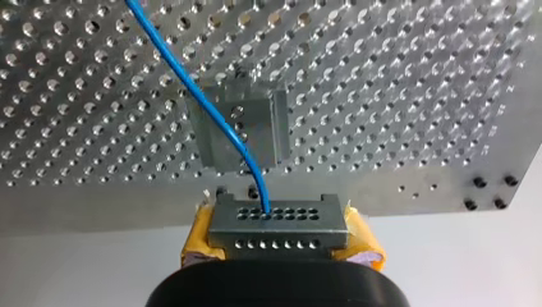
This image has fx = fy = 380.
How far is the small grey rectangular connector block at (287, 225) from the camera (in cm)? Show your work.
Physical size ≈ 4.0 cm
Endpoints: (211, 225), (345, 225)
Size in the image = 345 − 211 = 134 px
Distance = focal length × physical size ÷ size in the image = 380 × 4.0 ÷ 134 = 11.3 cm
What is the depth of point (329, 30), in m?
0.266
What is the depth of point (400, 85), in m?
0.296
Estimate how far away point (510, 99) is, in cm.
30.9
